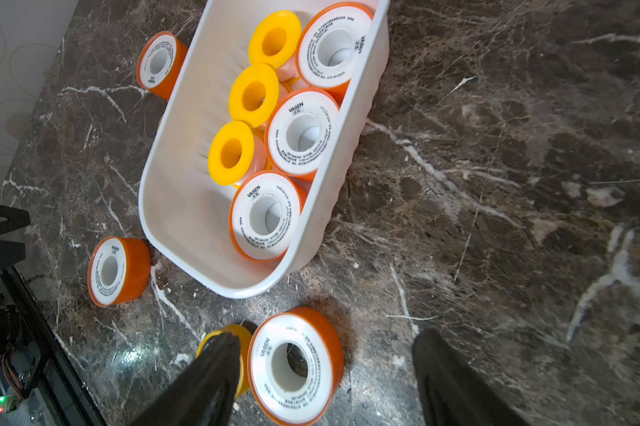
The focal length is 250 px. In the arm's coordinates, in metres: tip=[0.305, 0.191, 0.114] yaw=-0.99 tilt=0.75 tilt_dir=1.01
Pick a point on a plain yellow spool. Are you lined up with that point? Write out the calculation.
Plain yellow spool: pixel (254, 98)
Where the gripper would land if lowered vertically: (377, 301)
Gap right in the picture ≈ -0.111 m
Gap up in the picture ≈ 0.171 m
Picture right, in the arm's axes = (cos(yaw), sin(yaw)) = (cos(-0.99), sin(-0.99)) = (0.549, -0.836)
Picture up, in the arm's axes = (-sin(yaw), cos(yaw)) = (0.836, 0.549)
Move = gap right * picture right + gap up * picture up = -0.111 * (0.549, -0.836) + 0.171 * (0.836, 0.549) = (0.082, 0.187) m
Goal = tip + move = (0.305, 0.191) + (0.082, 0.187) = (0.387, 0.378) m
Length of the move = sqrt(0.082^2 + 0.187^2) = 0.204 m
Lined up (within 0.02 m)? 0.204 >= 0.02, so no
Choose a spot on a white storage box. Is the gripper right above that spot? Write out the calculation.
White storage box: pixel (184, 204)
Where the gripper would land if lowered vertically: (377, 301)
Gap right in the picture ≈ -0.181 m
Gap up in the picture ≈ 0.076 m
Picture right, in the arm's axes = (cos(yaw), sin(yaw)) = (cos(-0.99), sin(-0.99)) = (0.549, -0.836)
Picture up, in the arm's axes = (-sin(yaw), cos(yaw)) = (0.836, 0.549)
Move = gap right * picture right + gap up * picture up = -0.181 * (0.549, -0.836) + 0.076 * (0.836, 0.549) = (-0.036, 0.193) m
Goal = tip + move = (0.305, 0.191) + (-0.036, 0.193) = (0.269, 0.384) m
Length of the move = sqrt((-0.036)^2 + 0.193^2) = 0.196 m
Lined up (within 0.02 m)? 0.196 >= 0.02, so no
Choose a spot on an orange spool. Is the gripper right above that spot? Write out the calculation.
Orange spool: pixel (119, 265)
Where the gripper would land if lowered vertically: (377, 301)
Gap right in the picture ≈ -0.278 m
Gap up in the picture ≈ 0.019 m
Picture right, in the arm's axes = (cos(yaw), sin(yaw)) = (cos(-0.99), sin(-0.99)) = (0.549, -0.836)
Picture up, in the arm's axes = (-sin(yaw), cos(yaw)) = (0.836, 0.549)
Move = gap right * picture right + gap up * picture up = -0.278 * (0.549, -0.836) + 0.019 * (0.836, 0.549) = (-0.137, 0.243) m
Goal = tip + move = (0.305, 0.191) + (-0.137, 0.243) = (0.168, 0.434) m
Length of the move = sqrt((-0.137)^2 + 0.243^2) = 0.279 m
Lined up (within 0.02 m)? 0.279 >= 0.02, so no
